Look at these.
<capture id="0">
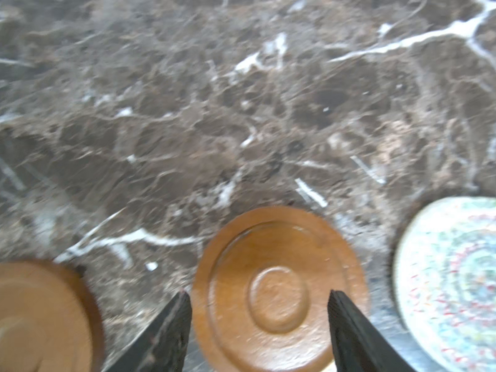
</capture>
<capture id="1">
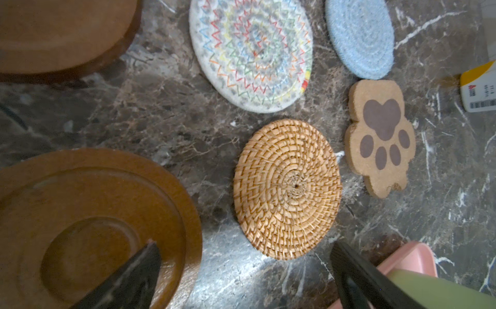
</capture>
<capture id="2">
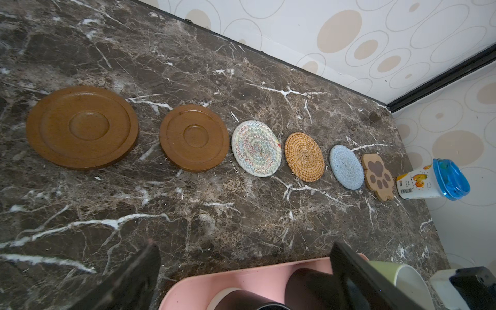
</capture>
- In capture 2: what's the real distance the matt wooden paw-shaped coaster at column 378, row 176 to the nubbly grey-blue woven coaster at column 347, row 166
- 4.5 in
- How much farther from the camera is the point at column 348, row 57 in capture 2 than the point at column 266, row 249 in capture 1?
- 15.1 in
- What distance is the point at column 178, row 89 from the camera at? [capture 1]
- 4.6 in
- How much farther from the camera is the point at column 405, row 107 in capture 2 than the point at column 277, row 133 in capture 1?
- 20.8 in
